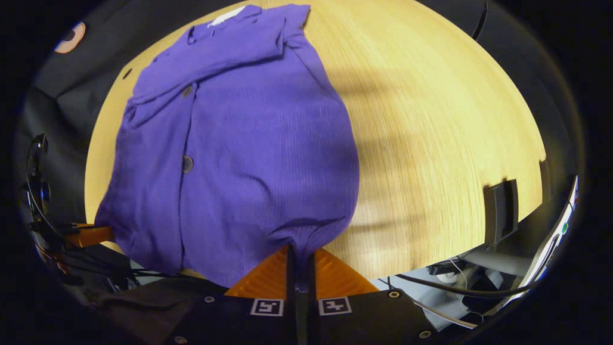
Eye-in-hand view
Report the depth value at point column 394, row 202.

6.4 in.

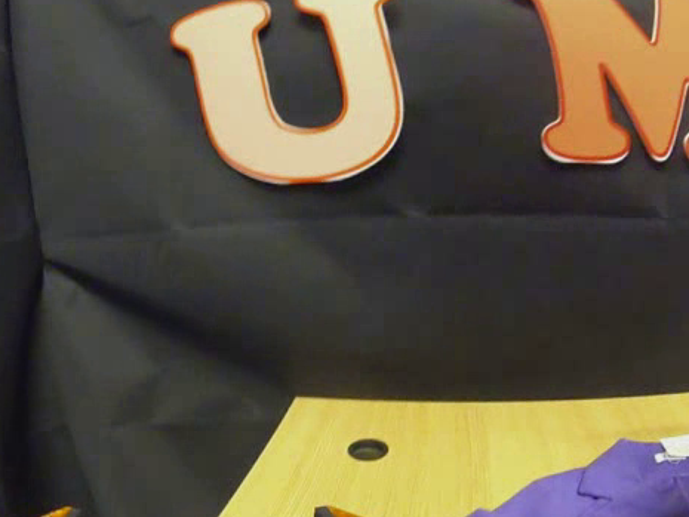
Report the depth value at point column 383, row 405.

30.8 in.

